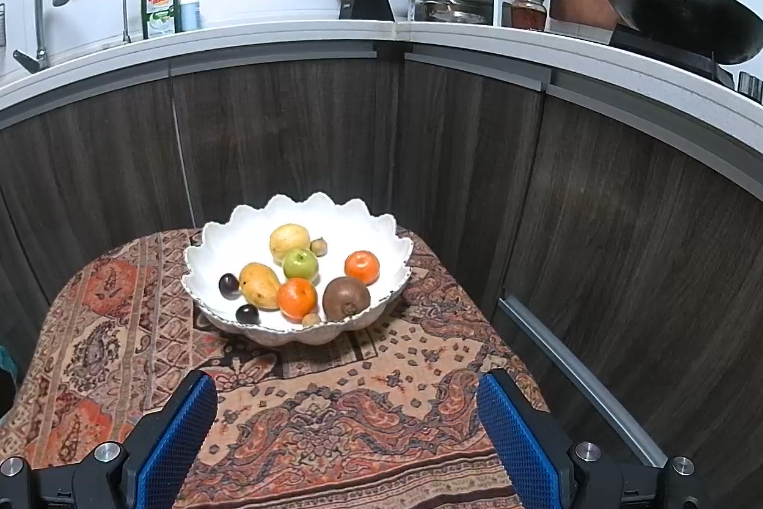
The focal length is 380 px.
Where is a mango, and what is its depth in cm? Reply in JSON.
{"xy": [259, 284], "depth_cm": 44.4}
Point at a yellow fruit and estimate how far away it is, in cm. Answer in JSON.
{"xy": [289, 240], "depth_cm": 50.0}
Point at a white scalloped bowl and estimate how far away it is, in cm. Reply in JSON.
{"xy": [384, 230], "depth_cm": 51.4}
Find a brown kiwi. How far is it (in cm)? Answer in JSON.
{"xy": [346, 298], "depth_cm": 40.3}
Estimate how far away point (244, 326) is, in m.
0.351
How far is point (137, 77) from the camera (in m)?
0.519
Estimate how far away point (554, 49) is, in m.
0.333
